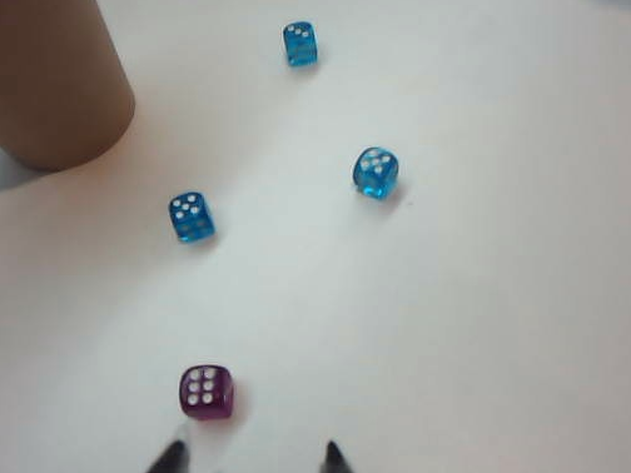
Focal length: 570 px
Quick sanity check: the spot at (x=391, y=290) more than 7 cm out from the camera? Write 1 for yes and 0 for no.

1

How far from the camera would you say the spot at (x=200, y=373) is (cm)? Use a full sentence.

Seen from the camera, the spot at (x=200, y=373) lies at a depth of 15.2 cm.

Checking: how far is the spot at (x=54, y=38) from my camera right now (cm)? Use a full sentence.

The distance from the camera to the spot at (x=54, y=38) is 17.2 cm.

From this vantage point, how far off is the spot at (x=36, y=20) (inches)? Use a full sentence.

Seen from the camera, the spot at (x=36, y=20) lies at a depth of 6.4 in.

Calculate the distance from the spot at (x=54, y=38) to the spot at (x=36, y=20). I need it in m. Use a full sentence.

A straight line from the spot at (x=54, y=38) to the spot at (x=36, y=20) would be 0.009 m long.

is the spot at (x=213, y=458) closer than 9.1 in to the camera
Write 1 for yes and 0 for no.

1

